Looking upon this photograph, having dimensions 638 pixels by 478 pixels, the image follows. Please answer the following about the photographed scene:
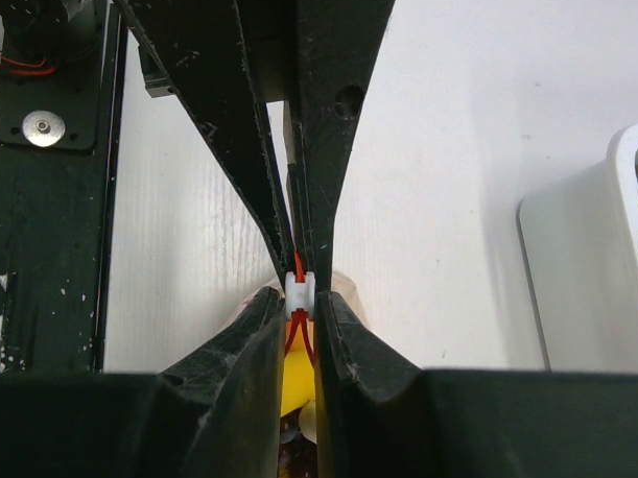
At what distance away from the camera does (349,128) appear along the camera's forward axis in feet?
0.397

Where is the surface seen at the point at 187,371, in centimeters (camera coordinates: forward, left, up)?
(7.8, 2.3, -2.3)

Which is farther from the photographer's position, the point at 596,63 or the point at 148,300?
the point at 596,63

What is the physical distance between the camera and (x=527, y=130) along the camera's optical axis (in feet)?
1.726

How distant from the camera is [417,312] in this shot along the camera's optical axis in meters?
0.436

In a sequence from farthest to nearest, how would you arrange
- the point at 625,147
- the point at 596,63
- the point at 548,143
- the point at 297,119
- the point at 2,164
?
the point at 596,63 → the point at 548,143 → the point at 625,147 → the point at 2,164 → the point at 297,119

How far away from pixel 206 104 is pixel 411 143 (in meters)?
0.387

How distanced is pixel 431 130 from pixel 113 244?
0.331 meters

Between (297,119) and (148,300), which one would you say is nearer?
(297,119)

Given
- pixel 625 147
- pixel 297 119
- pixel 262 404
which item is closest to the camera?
pixel 262 404

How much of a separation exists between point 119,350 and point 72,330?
0.037 meters

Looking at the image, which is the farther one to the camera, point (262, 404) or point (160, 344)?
point (160, 344)

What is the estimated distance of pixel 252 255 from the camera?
39.1 cm

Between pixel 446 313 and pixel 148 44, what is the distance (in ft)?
1.332

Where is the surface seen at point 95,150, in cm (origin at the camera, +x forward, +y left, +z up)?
(35.8, 18.1, 7.1)

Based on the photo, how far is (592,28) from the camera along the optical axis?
23.51 inches

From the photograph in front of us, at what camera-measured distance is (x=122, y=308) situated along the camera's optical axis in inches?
13.68

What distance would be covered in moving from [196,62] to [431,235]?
0.387 m

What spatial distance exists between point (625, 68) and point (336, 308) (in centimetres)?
67.8

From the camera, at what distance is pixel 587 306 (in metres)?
0.411

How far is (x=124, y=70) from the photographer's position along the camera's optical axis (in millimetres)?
380

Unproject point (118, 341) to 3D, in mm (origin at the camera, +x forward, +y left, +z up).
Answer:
(342, 155, -79)

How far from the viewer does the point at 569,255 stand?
1.398ft
